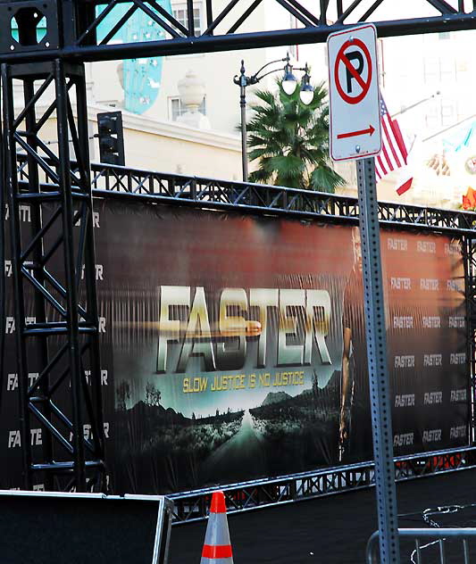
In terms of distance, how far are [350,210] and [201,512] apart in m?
6.18

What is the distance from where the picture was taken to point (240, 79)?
2884 cm

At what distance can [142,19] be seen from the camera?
39.3 meters

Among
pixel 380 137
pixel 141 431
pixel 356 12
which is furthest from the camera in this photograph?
pixel 356 12

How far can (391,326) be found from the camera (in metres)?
19.8

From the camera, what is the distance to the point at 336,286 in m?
18.3

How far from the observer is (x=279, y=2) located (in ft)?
36.2

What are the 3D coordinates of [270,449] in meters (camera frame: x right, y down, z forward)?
(0.43, 2.23, 16.77)

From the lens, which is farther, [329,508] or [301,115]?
[301,115]

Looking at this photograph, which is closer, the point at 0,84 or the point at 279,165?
the point at 0,84

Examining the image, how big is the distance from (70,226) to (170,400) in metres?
4.83

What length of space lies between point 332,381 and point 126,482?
15.3 ft

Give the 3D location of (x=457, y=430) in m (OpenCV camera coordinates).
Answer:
(3.75, 2.54, 21.55)

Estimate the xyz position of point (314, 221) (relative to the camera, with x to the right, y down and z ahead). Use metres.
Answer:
(1.09, -0.86, 17.91)

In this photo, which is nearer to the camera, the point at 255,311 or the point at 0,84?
the point at 0,84

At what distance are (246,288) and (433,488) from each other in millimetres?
4790

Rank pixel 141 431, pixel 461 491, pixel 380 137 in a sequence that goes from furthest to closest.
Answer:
1. pixel 461 491
2. pixel 141 431
3. pixel 380 137

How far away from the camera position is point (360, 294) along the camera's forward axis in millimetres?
19078

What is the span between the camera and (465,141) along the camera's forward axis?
6059cm

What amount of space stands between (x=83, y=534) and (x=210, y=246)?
9420 millimetres

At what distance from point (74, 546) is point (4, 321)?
435cm

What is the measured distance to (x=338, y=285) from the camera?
60.3ft

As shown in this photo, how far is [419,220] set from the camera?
20859 millimetres
